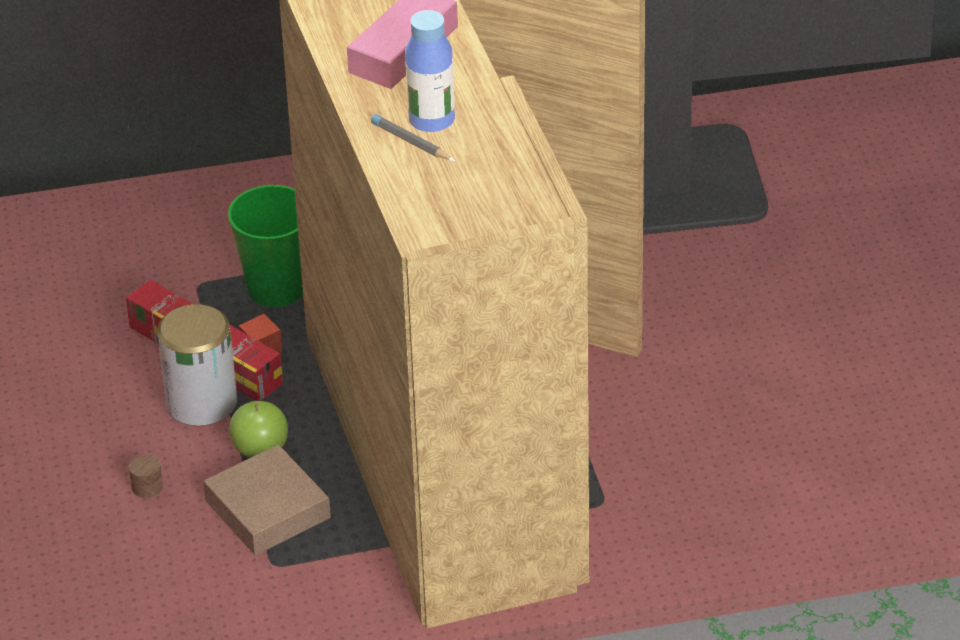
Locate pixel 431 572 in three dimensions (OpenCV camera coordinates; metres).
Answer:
(-0.046, 0.241, 3.187)

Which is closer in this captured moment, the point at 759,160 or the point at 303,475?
the point at 303,475

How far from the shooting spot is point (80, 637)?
324.0cm

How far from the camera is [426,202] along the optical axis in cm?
298.1

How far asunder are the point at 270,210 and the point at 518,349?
634mm

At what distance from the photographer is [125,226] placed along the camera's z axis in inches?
145.71

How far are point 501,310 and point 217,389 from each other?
1.726 ft

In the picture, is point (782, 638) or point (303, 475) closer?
point (303, 475)

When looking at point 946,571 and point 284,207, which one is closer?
point 946,571

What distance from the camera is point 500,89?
3.10m

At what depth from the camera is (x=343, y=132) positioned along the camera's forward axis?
3.07m

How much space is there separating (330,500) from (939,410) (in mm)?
636

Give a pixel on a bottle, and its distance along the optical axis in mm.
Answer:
(429, 74), 3012 mm

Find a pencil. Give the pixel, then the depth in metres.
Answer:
[409,137], 3.038 metres

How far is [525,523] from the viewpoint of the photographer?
3.18m

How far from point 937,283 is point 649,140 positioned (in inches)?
13.76

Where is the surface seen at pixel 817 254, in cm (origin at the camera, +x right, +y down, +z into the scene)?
(36.8, -7.1, 363.5)

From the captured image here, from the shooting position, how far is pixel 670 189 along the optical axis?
3.70 m

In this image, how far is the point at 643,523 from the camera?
3336mm
